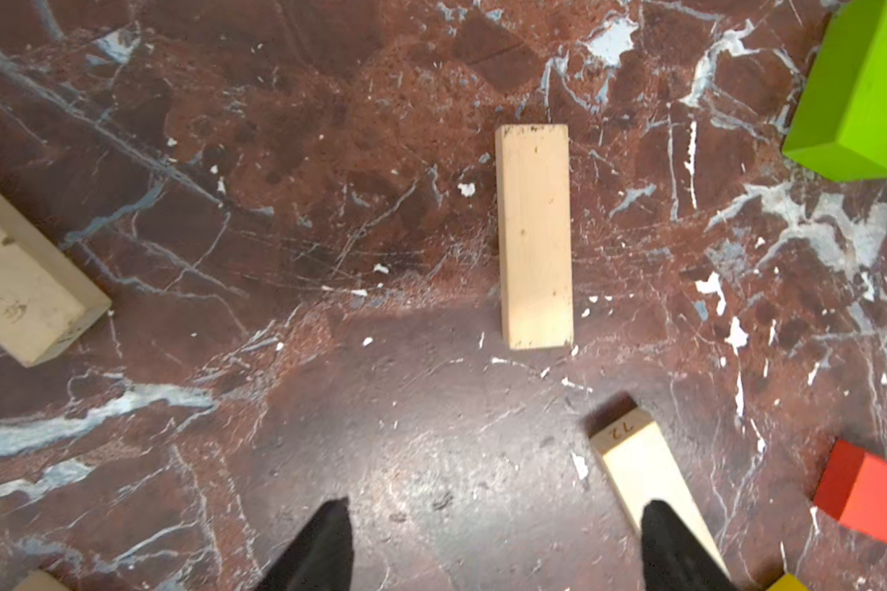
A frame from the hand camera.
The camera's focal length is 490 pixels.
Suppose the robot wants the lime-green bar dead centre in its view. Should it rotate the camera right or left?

Right.

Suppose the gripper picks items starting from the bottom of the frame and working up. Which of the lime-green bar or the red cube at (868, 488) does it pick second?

The lime-green bar.

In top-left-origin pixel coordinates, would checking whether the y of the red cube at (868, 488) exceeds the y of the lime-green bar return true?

Yes.

